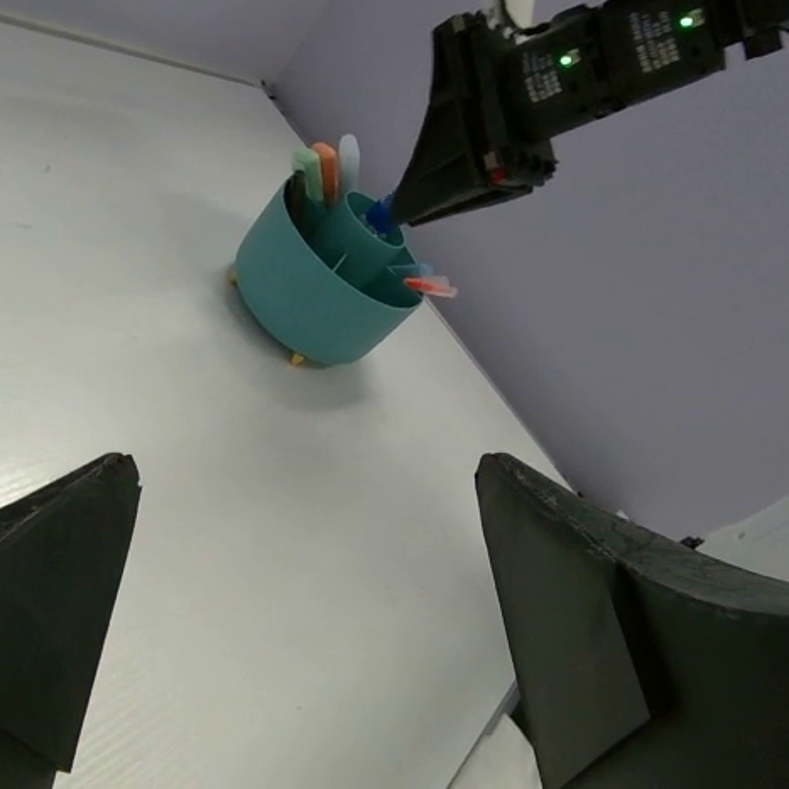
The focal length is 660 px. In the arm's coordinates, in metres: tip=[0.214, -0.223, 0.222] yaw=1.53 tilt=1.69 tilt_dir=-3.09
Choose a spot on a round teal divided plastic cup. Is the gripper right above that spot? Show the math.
Round teal divided plastic cup: at (331, 320)
Going straight down, the gripper lands at: (7, 749)
Gap right in the picture ≈ 0.114 m
Gap up in the picture ≈ 0.313 m
Picture right, in the arm's axes = (cos(yaw), sin(yaw)) = (cos(1.53), sin(1.53)) = (0.041, 0.999)
Picture up, in the arm's axes = (-sin(yaw), cos(yaw)) = (-0.999, 0.041)
Move = gap right × picture right + gap up × picture up = 0.114 × (0.041, 0.999) + 0.313 × (-0.999, 0.041) = (-0.308, 0.127) m
Target = tip + move = (0.214, -0.223) + (-0.308, 0.127) = (-0.094, -0.096) m
Length of the move = √((-0.308)² + 0.127²) = 0.333 m
Lined up (within 0.02 m)? 0.333 ≥ 0.02, so no
